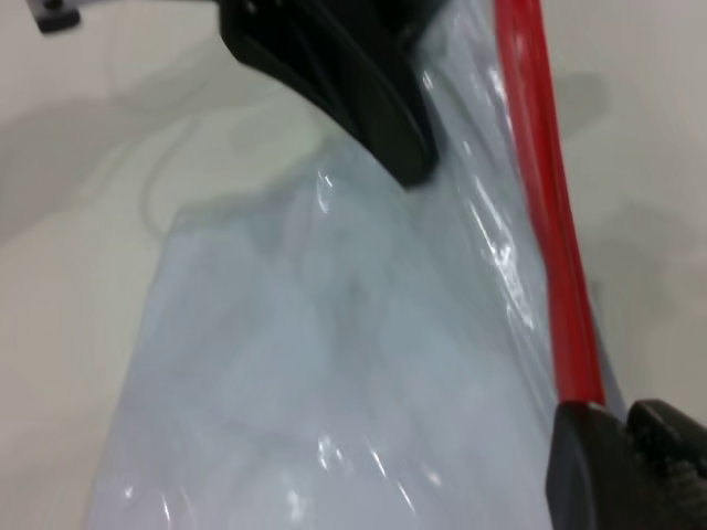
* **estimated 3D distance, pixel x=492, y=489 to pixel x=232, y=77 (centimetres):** 24.7
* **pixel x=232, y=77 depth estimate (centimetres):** 35.7
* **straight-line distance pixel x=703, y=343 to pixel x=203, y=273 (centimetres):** 19.8
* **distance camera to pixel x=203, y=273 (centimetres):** 30.2
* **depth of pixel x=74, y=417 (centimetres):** 27.8
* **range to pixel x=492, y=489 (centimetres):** 21.6
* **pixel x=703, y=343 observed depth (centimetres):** 21.1
